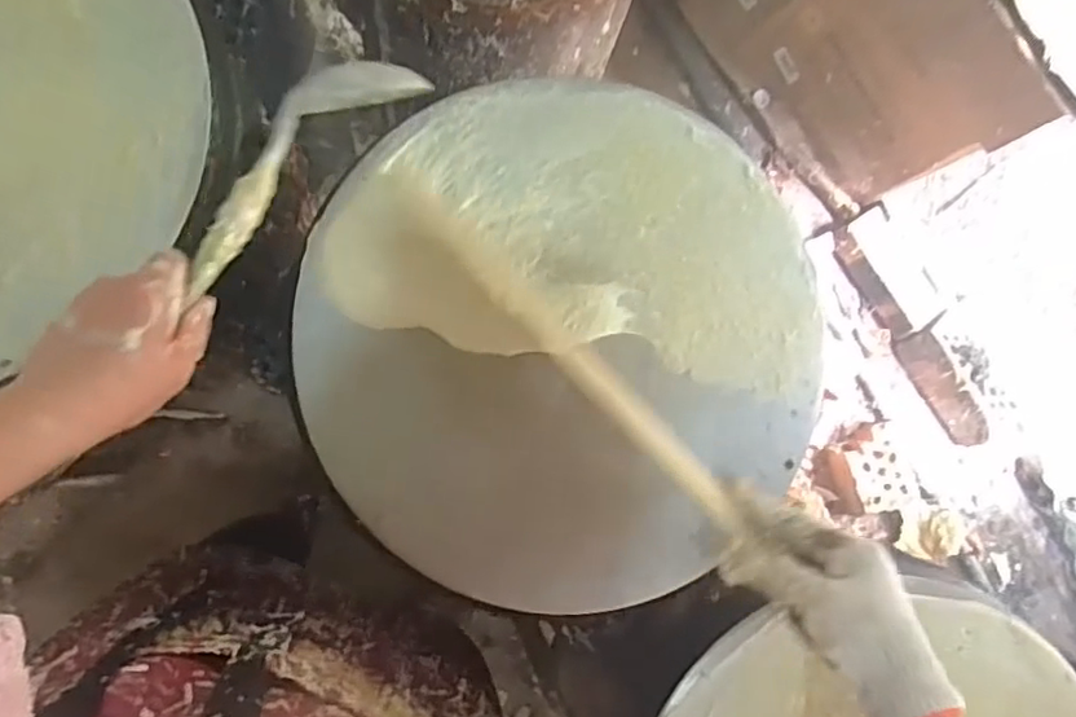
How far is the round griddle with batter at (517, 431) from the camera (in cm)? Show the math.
Edges: (557, 77), (557, 614)
True size ≈ 38.5 cm
Size in the image = 614 - 77 = 537 px
Focal length ≈ 770 px
Distance = focal length * true size / size in the image = 770 * 38.5 / 537 = 55.2 cm
